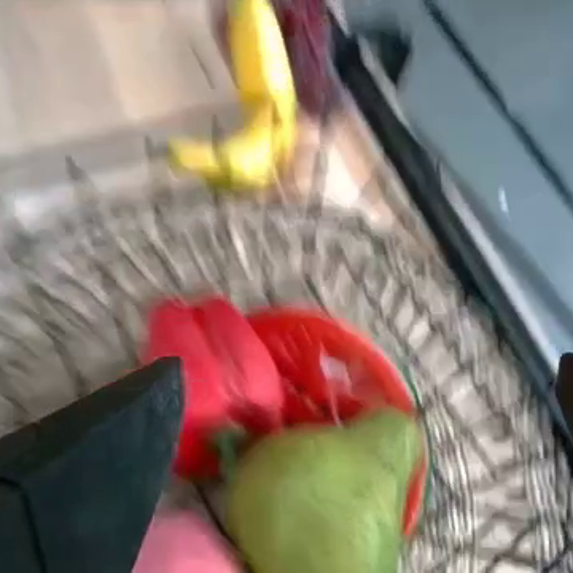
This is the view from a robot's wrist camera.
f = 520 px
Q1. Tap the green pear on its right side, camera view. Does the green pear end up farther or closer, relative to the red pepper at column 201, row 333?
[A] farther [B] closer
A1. [B] closer

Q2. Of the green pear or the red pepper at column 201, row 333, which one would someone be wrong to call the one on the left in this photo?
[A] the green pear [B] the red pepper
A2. [A] the green pear

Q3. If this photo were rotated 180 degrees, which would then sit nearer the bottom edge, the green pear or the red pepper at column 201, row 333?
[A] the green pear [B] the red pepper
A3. [B] the red pepper

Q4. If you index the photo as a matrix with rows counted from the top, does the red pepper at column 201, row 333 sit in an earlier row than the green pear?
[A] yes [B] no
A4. [A] yes

